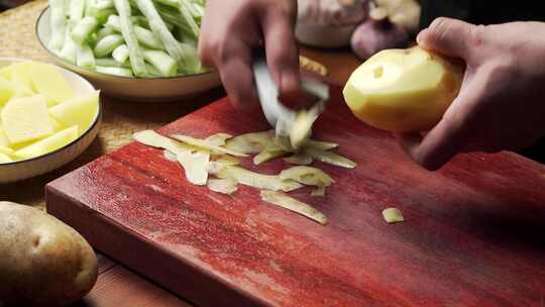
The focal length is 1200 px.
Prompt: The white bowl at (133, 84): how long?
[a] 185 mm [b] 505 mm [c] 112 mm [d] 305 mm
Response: a

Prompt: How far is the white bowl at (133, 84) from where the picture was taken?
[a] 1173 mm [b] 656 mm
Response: a

